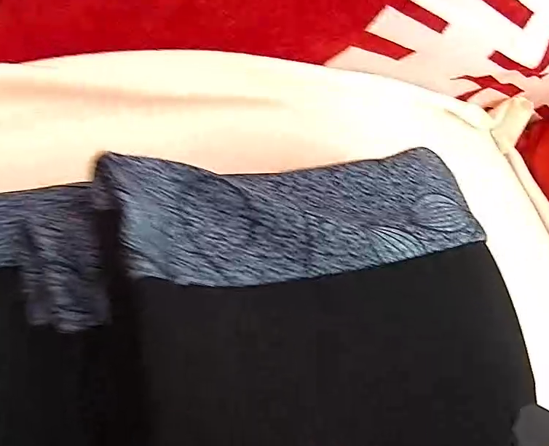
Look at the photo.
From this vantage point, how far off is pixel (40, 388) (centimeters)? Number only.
13.1

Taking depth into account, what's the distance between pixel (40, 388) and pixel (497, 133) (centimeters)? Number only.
47.0

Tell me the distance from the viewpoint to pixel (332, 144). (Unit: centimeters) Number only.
26.6

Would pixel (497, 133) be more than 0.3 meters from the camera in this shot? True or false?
True.

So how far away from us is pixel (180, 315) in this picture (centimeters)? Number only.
13.5

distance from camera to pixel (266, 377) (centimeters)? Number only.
14.7

